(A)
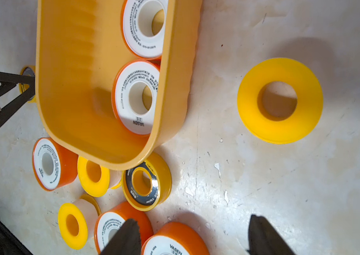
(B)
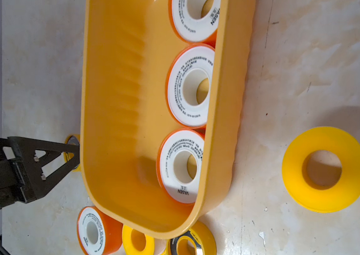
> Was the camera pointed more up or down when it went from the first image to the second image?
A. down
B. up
B
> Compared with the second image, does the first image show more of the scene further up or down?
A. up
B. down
B
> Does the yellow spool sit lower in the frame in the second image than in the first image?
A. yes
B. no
A
